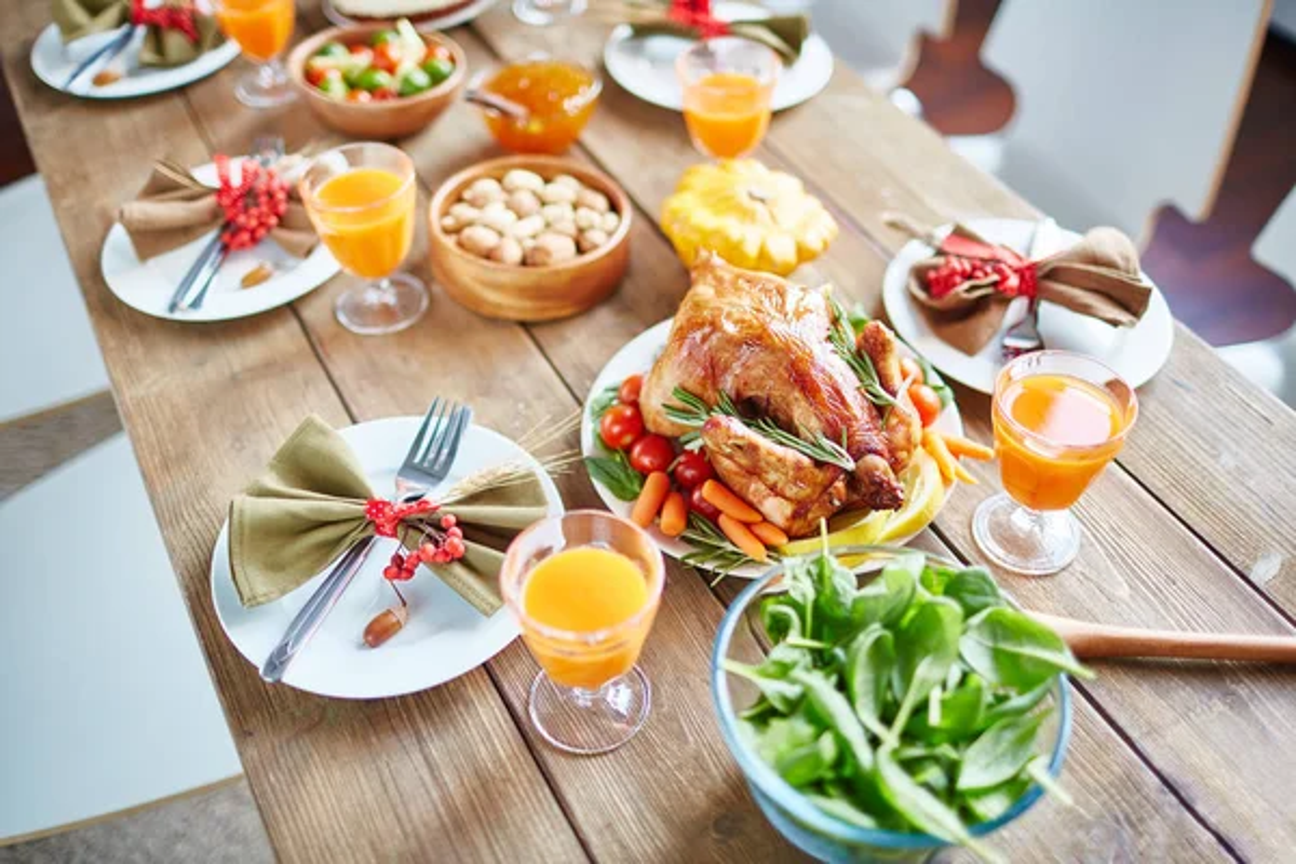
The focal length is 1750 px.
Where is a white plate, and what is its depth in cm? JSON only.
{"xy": [642, 363], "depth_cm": 115.2}
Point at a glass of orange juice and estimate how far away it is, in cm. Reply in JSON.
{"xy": [586, 625], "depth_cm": 91.5}
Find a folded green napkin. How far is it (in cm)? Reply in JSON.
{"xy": [335, 519], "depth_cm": 102.1}
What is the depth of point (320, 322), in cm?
122.0
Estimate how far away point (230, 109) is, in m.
1.432
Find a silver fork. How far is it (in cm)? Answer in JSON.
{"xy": [353, 560], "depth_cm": 101.8}
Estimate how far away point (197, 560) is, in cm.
104.8
